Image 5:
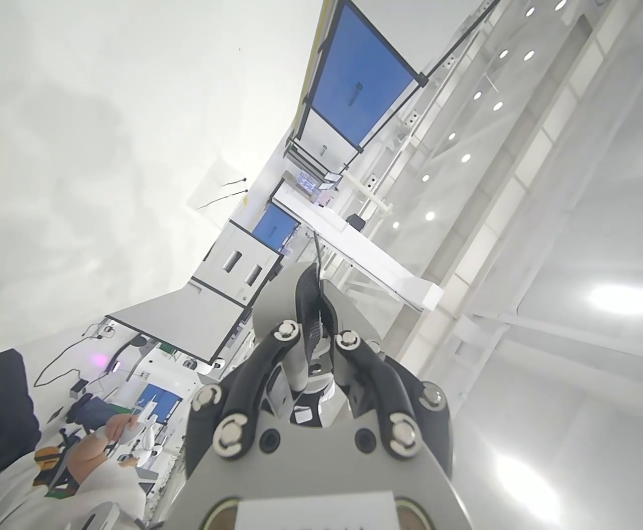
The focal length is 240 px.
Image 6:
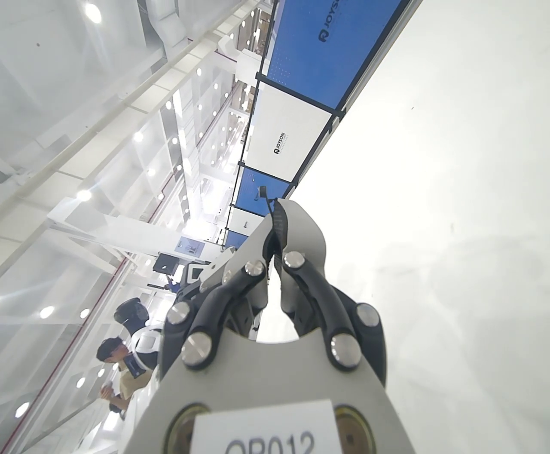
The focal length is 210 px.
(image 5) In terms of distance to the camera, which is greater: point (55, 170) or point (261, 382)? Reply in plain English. Between point (261, 382) and point (55, 170), the one that lies farther from the camera is point (55, 170).
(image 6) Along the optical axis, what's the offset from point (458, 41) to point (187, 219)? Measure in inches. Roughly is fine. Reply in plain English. The distance from the camera to point (187, 219) exceeds that to point (458, 41) by 227 inches.
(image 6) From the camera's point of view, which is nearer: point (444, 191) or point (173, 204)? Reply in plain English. Of the two, point (444, 191) and point (173, 204), the one nearest the camera is point (444, 191).
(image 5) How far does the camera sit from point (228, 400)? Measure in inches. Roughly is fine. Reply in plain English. Judging by eye, point (228, 400) is 3 inches from the camera.
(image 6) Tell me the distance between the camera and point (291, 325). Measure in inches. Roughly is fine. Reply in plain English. In camera coordinates, point (291, 325) has a depth of 15 inches.
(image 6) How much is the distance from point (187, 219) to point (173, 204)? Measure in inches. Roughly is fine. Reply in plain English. Measured point to point, point (187, 219) and point (173, 204) are 24 inches apart.
